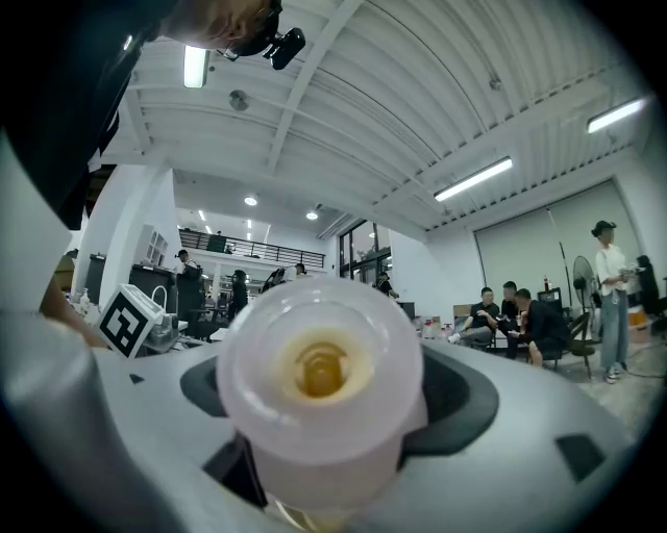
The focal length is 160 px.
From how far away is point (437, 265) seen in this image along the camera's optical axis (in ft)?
10.93

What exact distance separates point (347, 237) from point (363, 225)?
1.18 meters

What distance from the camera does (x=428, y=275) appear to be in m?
3.48

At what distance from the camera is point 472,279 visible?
2591 millimetres

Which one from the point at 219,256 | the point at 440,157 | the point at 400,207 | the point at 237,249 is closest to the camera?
the point at 440,157

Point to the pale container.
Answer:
(319, 380)

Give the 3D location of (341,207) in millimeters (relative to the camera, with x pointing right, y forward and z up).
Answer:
(123, 2535, 917)

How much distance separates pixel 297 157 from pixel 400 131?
1300 millimetres

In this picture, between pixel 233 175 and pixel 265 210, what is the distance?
19.428ft

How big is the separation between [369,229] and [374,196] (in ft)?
12.76

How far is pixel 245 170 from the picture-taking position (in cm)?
169.0

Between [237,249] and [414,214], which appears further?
[237,249]

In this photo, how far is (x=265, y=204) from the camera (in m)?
6.80

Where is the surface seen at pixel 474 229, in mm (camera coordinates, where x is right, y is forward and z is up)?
(2982, 2627, 698)

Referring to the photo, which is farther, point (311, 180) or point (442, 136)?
point (311, 180)

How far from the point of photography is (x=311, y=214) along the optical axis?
7.32m

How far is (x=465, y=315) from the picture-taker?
227.7cm

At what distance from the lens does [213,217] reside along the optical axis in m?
6.45
